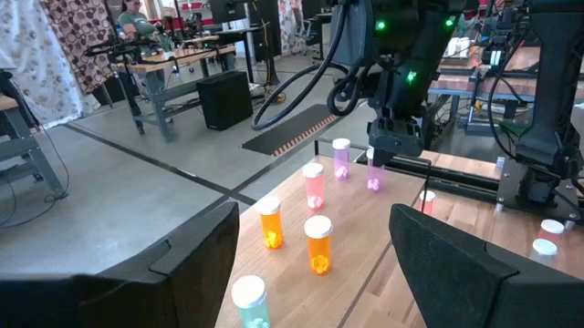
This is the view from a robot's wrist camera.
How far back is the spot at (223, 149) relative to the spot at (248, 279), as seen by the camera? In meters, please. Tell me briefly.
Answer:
Roughly 2.78 metres.
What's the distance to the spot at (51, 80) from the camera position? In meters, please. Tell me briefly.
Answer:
Close to 3.68 metres.
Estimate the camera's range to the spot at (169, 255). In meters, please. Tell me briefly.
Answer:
About 0.07 metres from the camera.
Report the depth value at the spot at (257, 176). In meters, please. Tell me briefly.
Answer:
Looks like 2.49 metres.
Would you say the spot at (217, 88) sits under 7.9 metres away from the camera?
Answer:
yes
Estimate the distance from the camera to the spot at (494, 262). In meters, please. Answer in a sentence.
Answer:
Its depth is about 0.06 metres.
